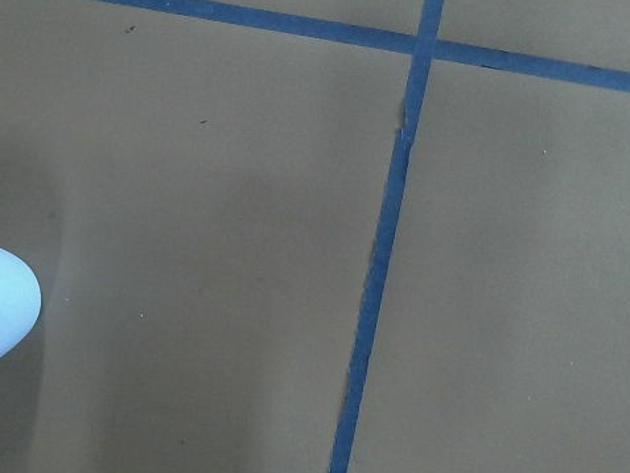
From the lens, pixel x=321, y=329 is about 0.327 m away.
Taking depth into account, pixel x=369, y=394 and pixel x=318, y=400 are 0.027 m apart.
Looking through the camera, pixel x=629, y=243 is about 0.325 m away.
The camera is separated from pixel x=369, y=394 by 0.325 m.
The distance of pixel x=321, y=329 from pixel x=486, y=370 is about 0.090 m.
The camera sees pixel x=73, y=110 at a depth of 0.332 m.
